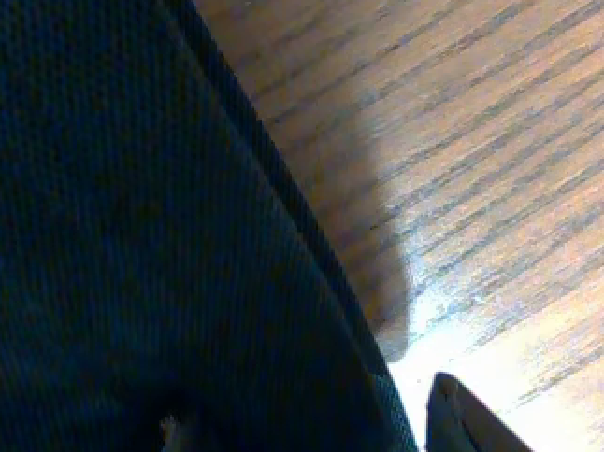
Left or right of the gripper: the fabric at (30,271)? left
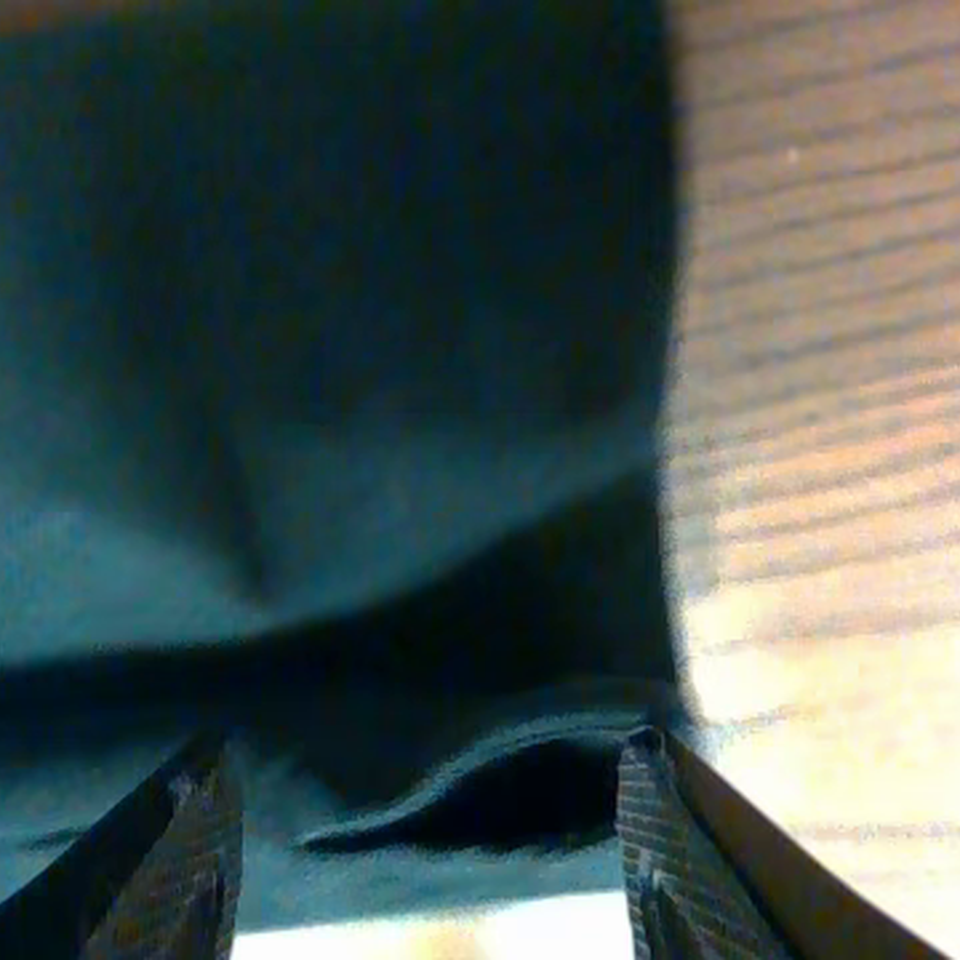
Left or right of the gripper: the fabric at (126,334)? left
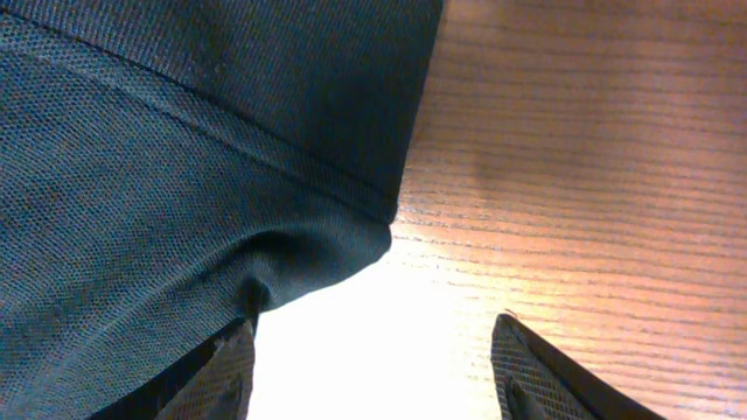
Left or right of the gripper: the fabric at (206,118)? left
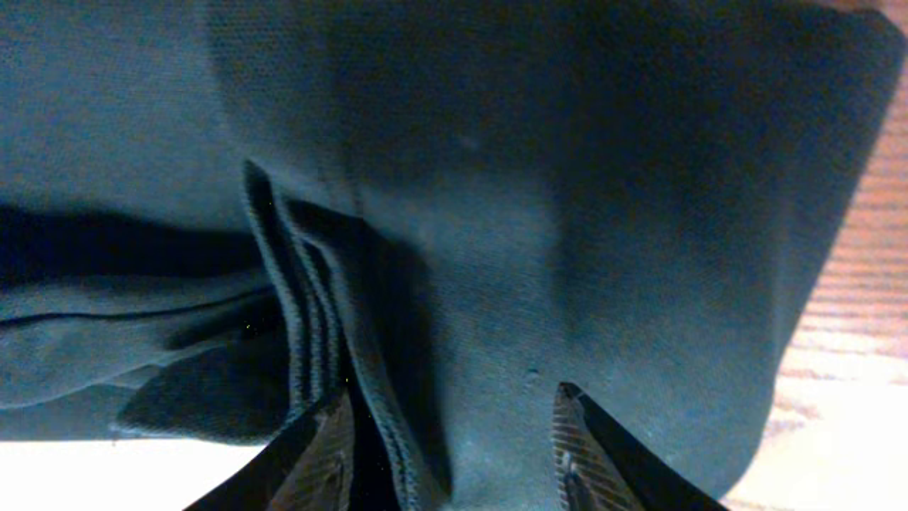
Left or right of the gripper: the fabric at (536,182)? right
